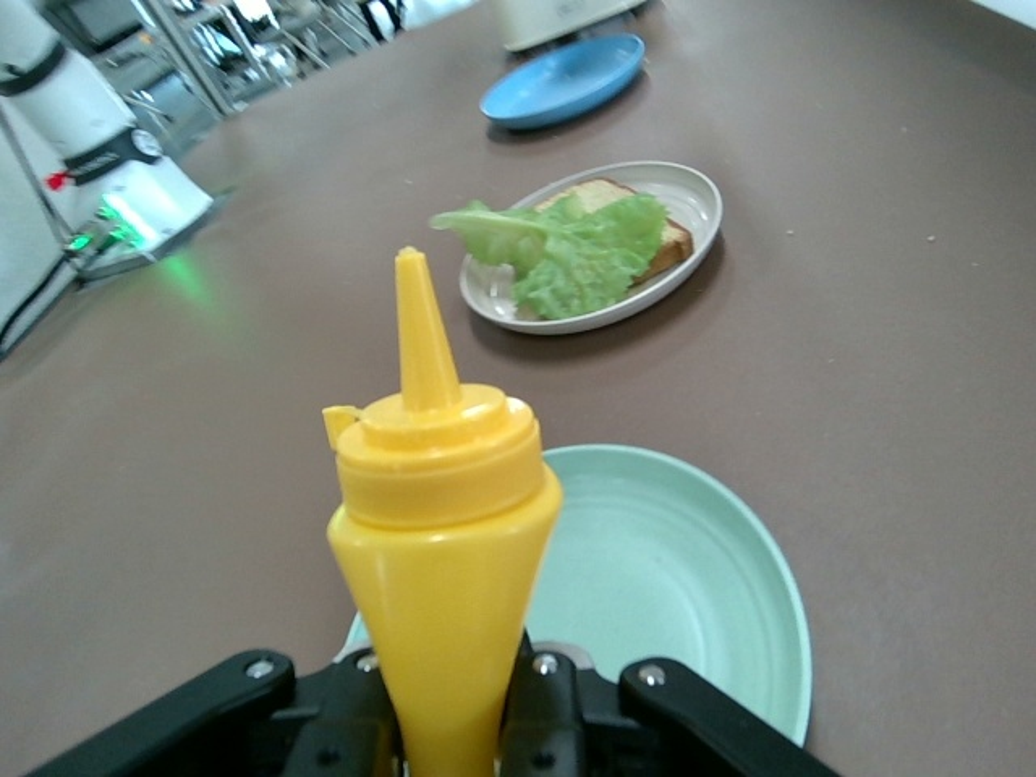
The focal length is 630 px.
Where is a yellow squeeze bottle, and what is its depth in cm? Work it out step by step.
Pixel: (441, 526)
Endpoints: (333, 551), (553, 475)
Apparent span = √((553 - 333)² + (551 - 475)²) = 233 px
Physical span ≈ 3.9 cm
Distance = focal length · physical span / apparent span = 630 · 3.9 / 233 = 10.5 cm
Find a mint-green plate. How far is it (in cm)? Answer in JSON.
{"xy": [659, 565], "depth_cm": 27.9}
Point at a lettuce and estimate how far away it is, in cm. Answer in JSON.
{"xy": [577, 259], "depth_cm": 41.7}
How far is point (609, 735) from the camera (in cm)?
10.5
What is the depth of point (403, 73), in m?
1.116
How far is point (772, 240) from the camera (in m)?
0.421
